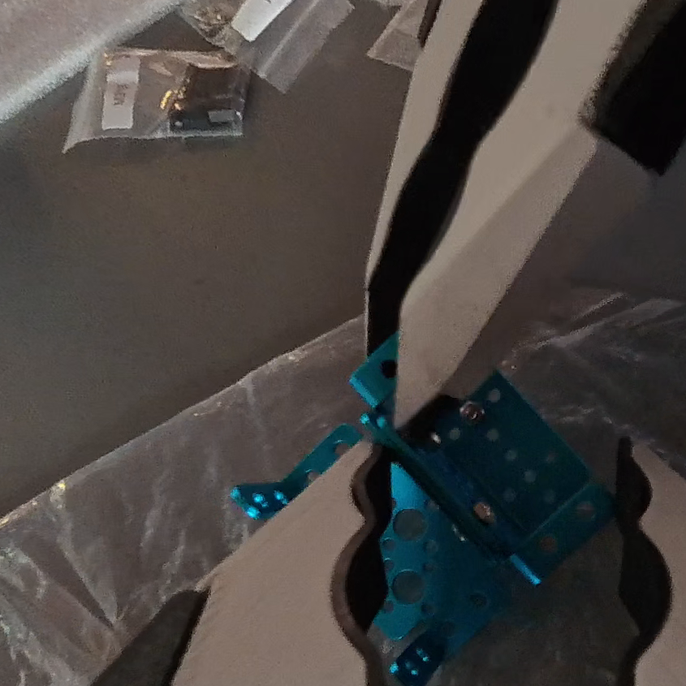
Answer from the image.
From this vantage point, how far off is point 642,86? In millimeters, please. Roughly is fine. 85 millimeters, roughly.
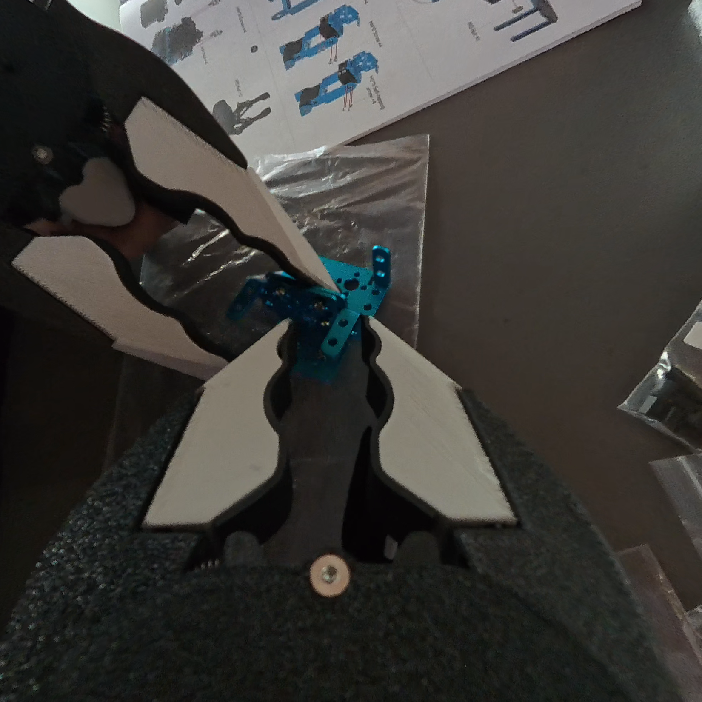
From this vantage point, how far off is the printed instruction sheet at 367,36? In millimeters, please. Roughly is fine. 213 millimeters, roughly.
